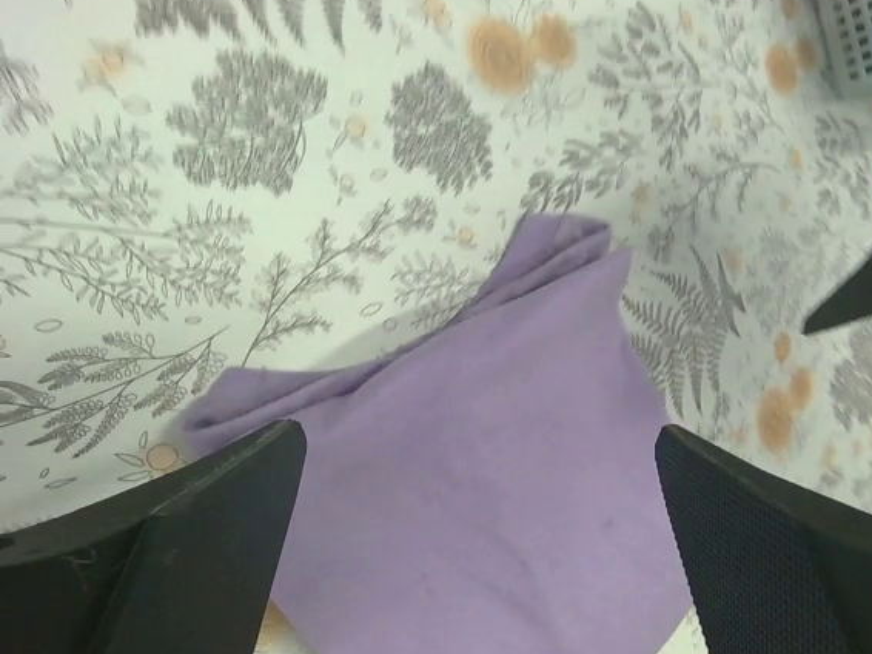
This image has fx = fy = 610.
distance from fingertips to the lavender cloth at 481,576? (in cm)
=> Approximately 17.9 centimetres.
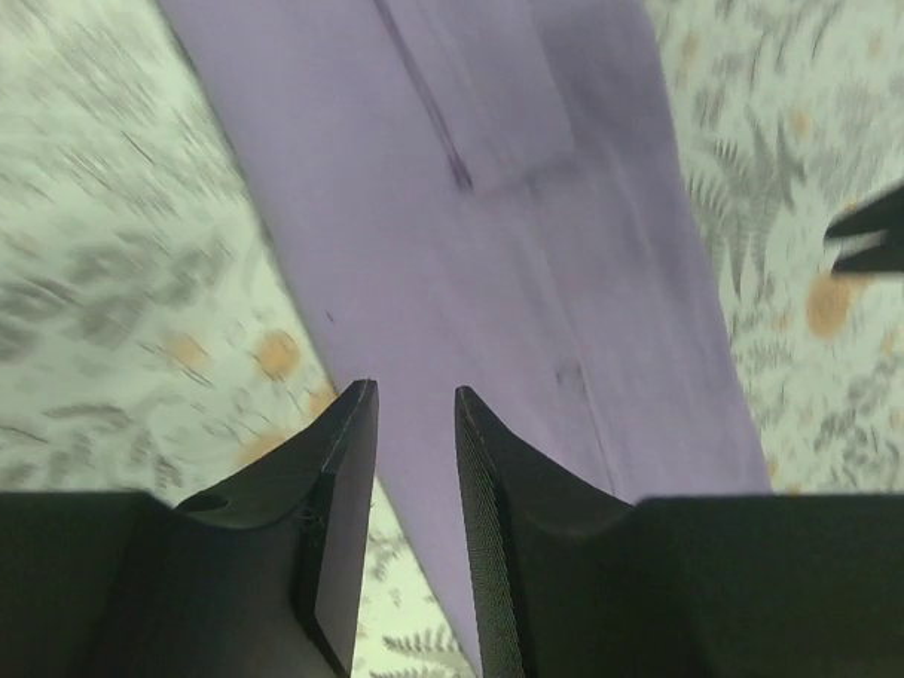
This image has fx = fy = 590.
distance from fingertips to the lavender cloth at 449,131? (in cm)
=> Approximately 15.9 centimetres.
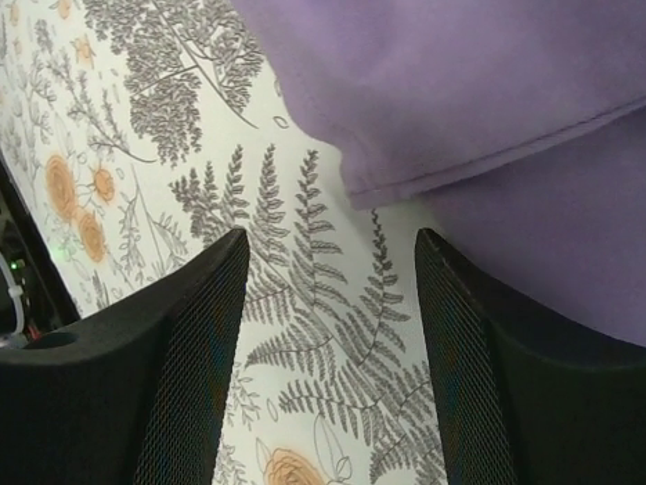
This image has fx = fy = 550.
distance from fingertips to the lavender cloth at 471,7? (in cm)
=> Approximately 7.1 centimetres.
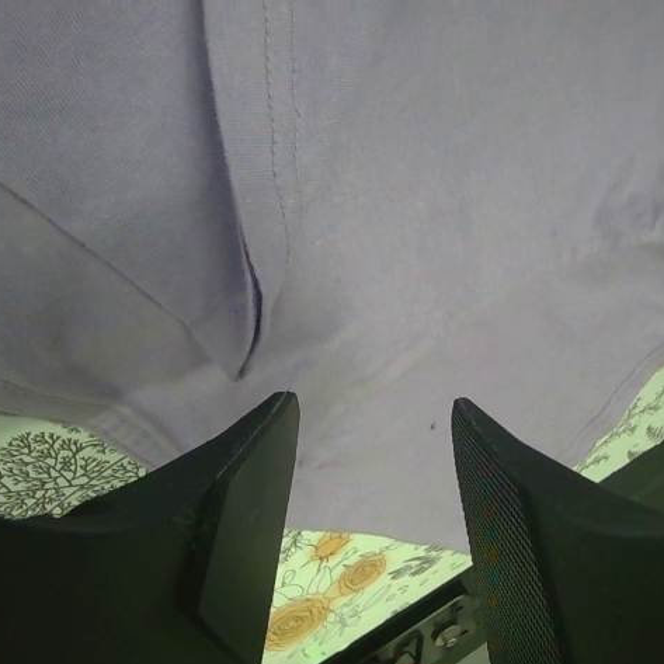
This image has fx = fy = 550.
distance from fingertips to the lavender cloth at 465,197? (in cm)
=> Approximately 7.8 centimetres.
